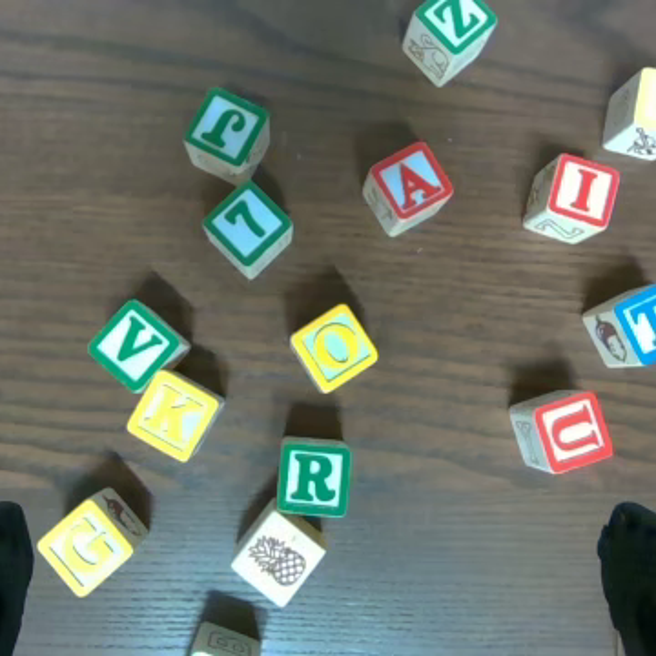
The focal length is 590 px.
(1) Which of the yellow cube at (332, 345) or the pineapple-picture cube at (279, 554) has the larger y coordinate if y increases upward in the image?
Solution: the yellow cube
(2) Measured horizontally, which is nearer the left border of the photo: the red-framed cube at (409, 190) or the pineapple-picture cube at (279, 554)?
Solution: the pineapple-picture cube
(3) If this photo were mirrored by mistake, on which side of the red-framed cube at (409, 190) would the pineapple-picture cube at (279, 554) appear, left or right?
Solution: right
